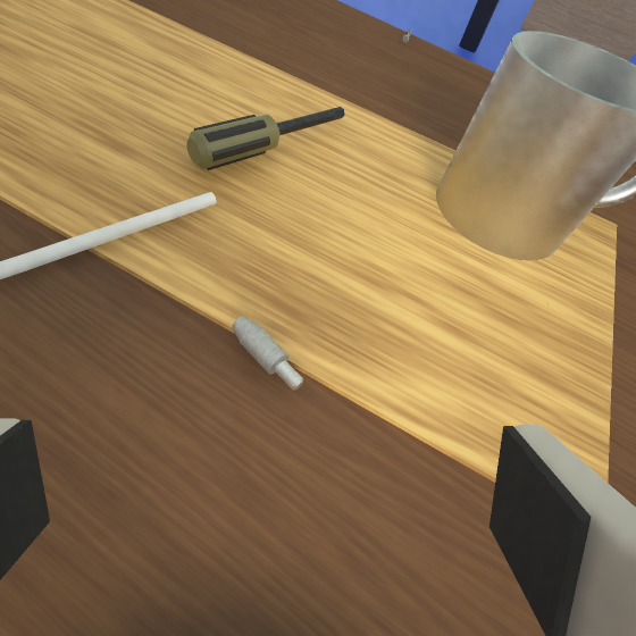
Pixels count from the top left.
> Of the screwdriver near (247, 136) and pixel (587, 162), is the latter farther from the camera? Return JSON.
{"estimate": false}
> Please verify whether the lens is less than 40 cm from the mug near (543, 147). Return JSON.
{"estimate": true}
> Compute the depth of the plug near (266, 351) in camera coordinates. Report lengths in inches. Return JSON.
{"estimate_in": 6.0}
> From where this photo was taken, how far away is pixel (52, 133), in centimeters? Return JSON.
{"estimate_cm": 21.5}
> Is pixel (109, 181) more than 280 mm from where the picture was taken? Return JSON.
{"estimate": false}
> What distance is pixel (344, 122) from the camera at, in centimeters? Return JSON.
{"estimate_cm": 28.4}
